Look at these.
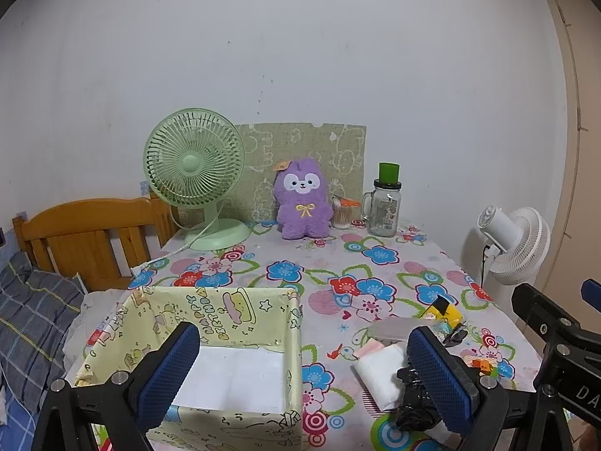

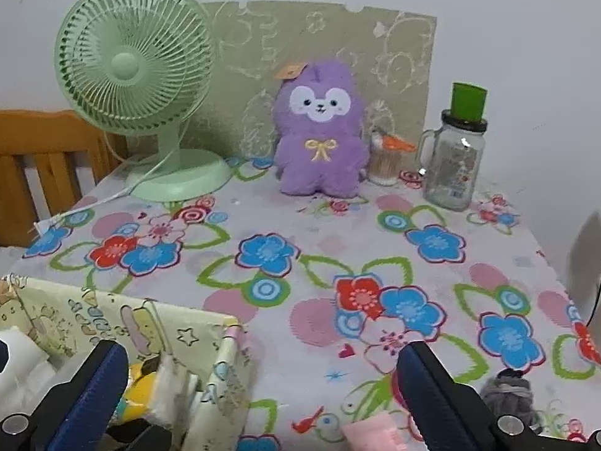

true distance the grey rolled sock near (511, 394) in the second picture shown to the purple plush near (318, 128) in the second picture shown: 42 cm.
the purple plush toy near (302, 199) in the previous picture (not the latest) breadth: 13 cm.
